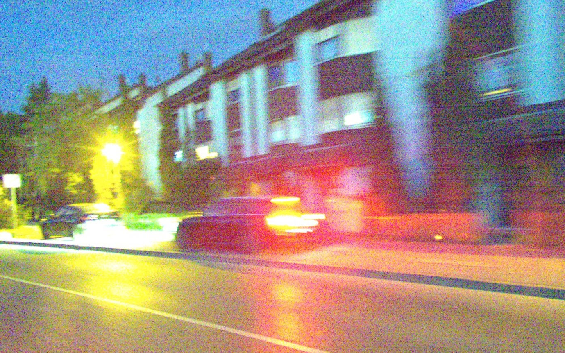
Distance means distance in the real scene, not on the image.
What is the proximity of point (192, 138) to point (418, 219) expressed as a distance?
16620mm

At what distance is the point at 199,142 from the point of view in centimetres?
2835

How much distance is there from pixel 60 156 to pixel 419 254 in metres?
28.7

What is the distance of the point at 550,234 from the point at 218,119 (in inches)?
770

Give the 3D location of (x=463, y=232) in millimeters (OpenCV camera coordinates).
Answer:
(4367, 1304, 9513)

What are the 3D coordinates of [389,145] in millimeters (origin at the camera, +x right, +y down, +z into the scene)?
(2764, -781, 10457)

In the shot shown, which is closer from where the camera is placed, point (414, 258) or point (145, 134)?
point (414, 258)

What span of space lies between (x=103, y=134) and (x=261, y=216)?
23455 mm

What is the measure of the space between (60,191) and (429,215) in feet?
88.0

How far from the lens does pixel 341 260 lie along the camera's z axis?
881cm

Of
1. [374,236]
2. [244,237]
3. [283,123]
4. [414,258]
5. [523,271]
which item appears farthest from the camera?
[283,123]

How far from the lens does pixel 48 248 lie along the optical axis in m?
16.3

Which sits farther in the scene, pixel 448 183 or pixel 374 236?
pixel 374 236

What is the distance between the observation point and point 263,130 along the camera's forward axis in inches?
820

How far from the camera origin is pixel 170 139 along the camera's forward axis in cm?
2490

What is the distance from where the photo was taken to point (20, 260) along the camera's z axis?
507 inches

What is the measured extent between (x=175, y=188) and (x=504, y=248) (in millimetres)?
17078

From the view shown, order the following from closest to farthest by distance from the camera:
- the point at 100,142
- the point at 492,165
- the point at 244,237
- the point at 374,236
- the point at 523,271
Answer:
the point at 523,271, the point at 492,165, the point at 244,237, the point at 374,236, the point at 100,142

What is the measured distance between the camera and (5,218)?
2228cm

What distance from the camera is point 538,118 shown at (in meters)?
9.87

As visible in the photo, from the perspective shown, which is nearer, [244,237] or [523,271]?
[523,271]

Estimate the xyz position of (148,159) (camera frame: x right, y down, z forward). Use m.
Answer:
(-10.24, -1.22, 32.43)

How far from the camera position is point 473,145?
879cm
